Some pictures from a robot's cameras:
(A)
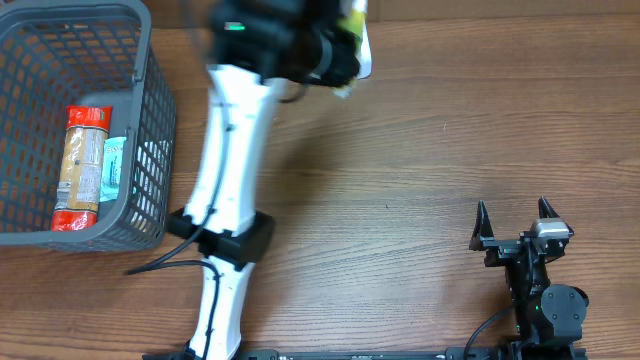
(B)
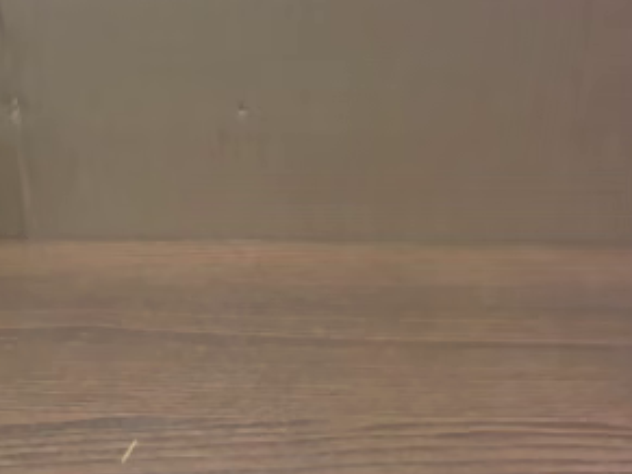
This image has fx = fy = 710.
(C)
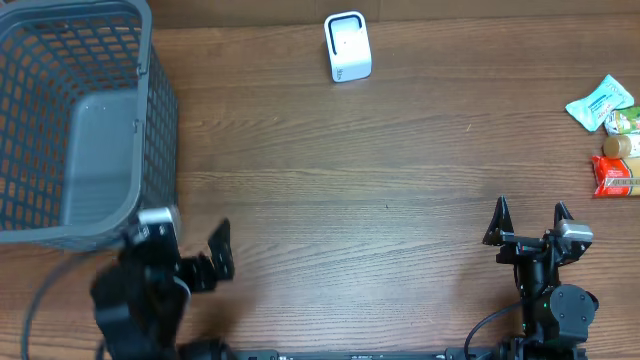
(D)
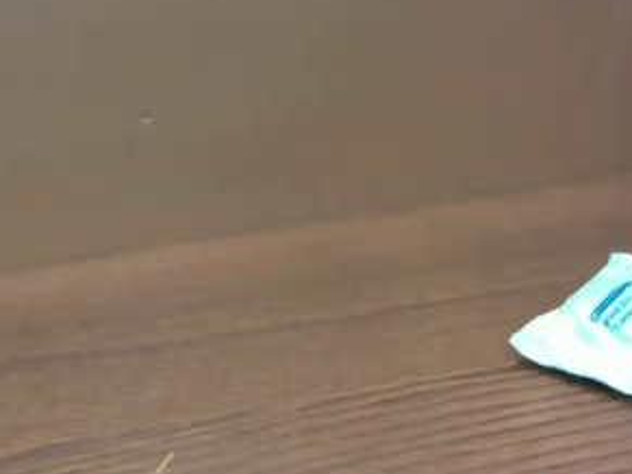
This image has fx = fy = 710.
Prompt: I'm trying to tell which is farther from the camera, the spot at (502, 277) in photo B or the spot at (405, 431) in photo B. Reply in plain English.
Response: The farther one is the spot at (502, 277) in photo B.

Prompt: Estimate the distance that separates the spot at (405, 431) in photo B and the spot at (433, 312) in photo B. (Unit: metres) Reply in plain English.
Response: Around 0.149 m.

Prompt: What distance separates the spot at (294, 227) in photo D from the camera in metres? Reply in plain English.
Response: 0.653 m, roughly.

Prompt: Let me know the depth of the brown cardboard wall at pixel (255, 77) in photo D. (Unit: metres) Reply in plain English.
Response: 0.611 m.

